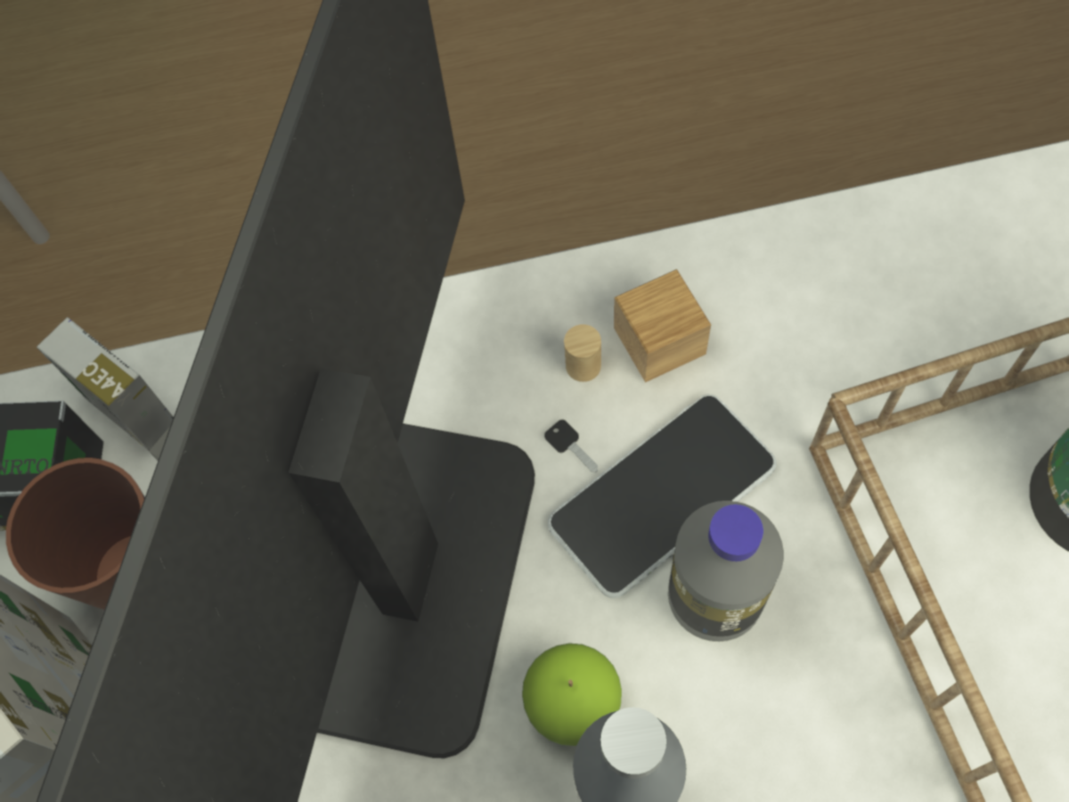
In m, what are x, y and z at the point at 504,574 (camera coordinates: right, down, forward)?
(-0.020, 0.117, 0.833)

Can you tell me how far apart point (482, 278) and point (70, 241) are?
1.323 meters

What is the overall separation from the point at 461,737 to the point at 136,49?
1.755m

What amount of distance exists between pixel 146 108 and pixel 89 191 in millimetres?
183

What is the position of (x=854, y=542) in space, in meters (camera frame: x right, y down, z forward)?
(0.214, 0.095, 0.829)

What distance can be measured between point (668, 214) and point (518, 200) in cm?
24.4

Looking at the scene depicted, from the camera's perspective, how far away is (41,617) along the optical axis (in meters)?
0.754

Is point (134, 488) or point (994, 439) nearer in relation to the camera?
point (134, 488)

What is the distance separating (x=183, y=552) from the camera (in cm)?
47.5

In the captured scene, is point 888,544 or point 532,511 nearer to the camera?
point 888,544

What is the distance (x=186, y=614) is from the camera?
0.490 metres

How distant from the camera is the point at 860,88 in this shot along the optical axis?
2076 millimetres

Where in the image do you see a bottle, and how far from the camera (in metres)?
(723,569), 0.716 metres

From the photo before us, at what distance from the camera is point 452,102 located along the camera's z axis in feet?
6.912

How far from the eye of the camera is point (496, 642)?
81.6cm

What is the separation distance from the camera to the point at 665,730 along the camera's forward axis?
65.1cm

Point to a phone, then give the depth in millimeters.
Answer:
[658, 494], 852 millimeters

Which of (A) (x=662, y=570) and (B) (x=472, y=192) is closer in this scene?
(A) (x=662, y=570)

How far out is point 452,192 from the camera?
818 mm
